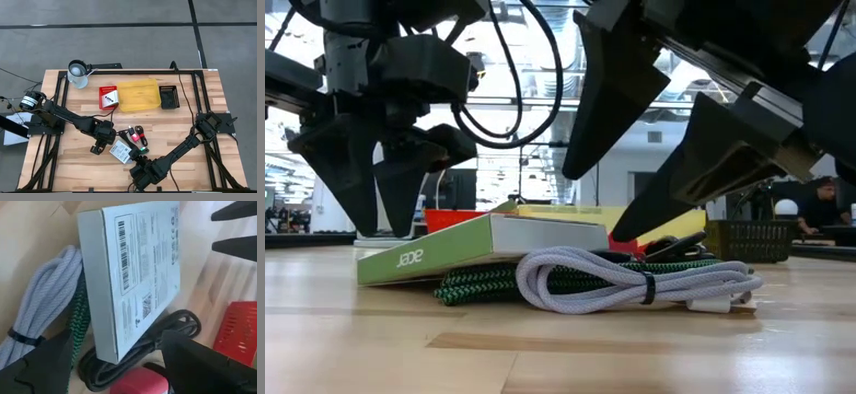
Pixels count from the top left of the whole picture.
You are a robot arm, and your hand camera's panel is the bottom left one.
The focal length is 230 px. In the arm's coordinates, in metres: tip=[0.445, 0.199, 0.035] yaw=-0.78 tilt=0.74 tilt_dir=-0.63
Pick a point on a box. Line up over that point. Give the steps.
Box: at (134, 263)
Going straight down, the gripper lands at: (88, 324)
Offset right in the image: about 0.027 m
Offset up in the image: about 0.032 m
Image right, in the arm's axes = (cos(yaw), sin(yaw)) = (cos(-0.78), sin(-0.78)) = (0.711, -0.703)
Image up, in the arm's axes = (-sin(yaw), cos(yaw)) = (0.703, 0.711)
Move = offset right * image right + offset up * image up = 0.027 * (0.711, -0.703) + 0.032 * (0.703, 0.711) = (0.042, 0.004) m
New position = tip + move = (0.445, 0.199) + (0.042, 0.004) = (0.487, 0.203) m
Distance to move = sqrt(0.042^2 + 0.004^2) = 0.042 m
Lined up to begin with (within 0.02 m)? 0.042 >= 0.02, so no
